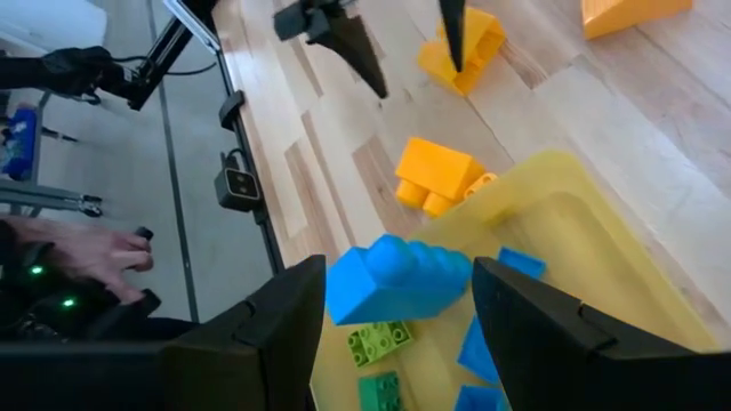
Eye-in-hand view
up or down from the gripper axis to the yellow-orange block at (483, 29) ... up
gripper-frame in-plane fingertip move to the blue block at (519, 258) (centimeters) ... right by 10.2, down by 7.6
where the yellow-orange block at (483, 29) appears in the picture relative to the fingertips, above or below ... above
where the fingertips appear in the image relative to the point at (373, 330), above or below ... above
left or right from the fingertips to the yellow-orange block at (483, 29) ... right
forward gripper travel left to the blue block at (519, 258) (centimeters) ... 14.8
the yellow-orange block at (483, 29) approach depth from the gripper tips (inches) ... 9.8
